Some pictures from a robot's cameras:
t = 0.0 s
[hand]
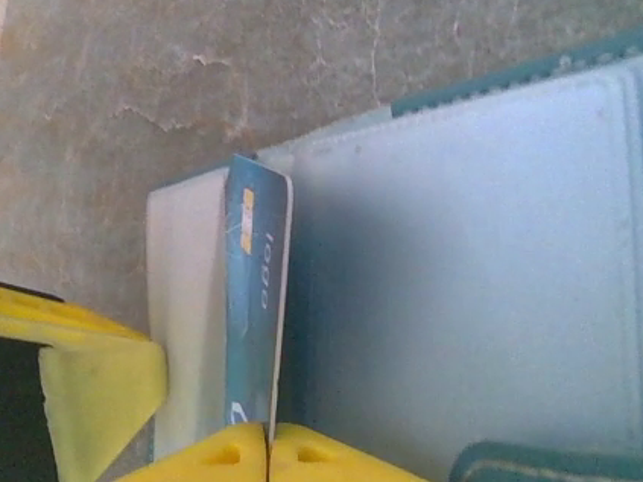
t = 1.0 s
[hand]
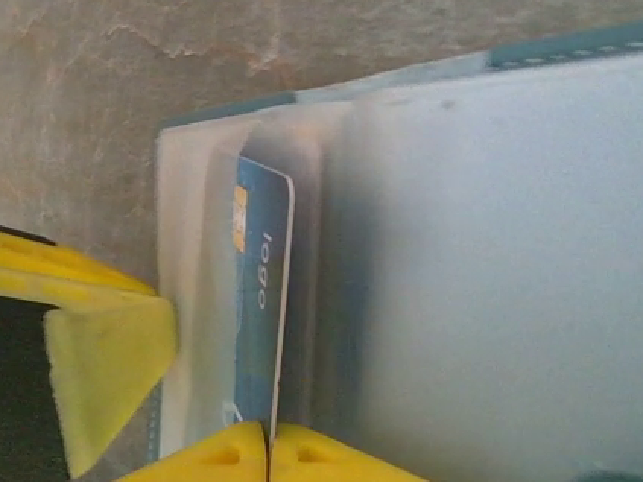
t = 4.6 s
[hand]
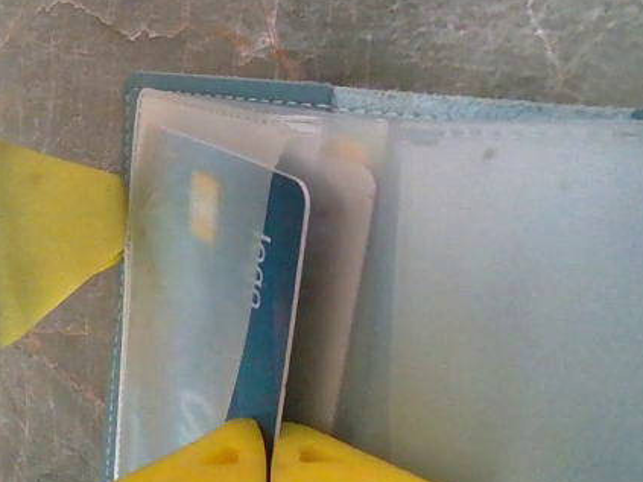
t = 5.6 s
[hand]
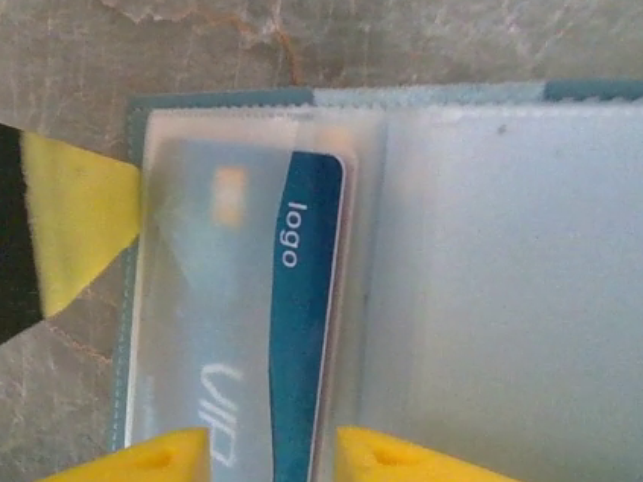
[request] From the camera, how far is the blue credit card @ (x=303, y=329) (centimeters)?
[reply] 11.2 cm.
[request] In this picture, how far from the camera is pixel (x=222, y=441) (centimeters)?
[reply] 12.9 cm.
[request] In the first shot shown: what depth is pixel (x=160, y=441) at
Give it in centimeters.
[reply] 15.9 cm.
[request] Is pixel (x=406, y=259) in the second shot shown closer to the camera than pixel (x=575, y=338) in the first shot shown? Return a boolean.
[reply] False
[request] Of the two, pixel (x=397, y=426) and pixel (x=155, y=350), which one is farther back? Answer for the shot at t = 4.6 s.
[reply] Pixel (x=155, y=350).
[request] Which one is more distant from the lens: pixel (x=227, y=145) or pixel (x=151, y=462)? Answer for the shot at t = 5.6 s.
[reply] Pixel (x=227, y=145).
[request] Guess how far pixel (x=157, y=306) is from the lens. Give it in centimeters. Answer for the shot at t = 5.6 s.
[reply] 14.4 cm.
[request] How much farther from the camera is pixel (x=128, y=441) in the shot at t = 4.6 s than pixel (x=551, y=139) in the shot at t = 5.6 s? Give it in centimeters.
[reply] 4.6 cm.
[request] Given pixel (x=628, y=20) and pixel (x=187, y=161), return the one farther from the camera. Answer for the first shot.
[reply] Pixel (x=187, y=161).
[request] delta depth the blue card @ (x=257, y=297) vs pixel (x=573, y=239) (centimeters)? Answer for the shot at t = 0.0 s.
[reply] 2.2 cm.
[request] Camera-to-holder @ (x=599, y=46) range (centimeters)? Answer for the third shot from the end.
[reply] 8.3 cm.
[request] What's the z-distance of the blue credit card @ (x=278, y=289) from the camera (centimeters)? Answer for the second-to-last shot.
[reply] 8.9 cm.
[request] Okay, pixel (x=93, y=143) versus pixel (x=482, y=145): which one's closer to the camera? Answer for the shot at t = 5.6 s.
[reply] Pixel (x=482, y=145).
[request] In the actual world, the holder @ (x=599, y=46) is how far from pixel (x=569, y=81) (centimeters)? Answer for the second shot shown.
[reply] 0.8 cm.
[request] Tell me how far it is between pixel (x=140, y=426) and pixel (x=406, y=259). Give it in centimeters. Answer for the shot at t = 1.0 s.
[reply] 11.1 cm.
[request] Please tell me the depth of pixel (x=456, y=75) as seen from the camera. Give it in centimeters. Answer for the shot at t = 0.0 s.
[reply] 10.2 cm.
